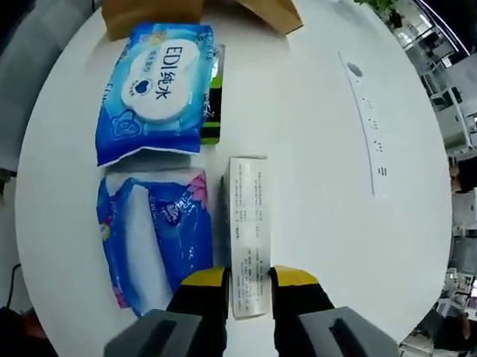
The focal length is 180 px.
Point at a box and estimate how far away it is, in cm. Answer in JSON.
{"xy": [245, 179], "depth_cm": 12.1}
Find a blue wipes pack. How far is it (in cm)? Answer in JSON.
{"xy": [153, 214], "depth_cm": 11.0}
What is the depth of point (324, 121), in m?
0.22
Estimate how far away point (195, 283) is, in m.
0.09
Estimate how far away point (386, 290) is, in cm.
22.2
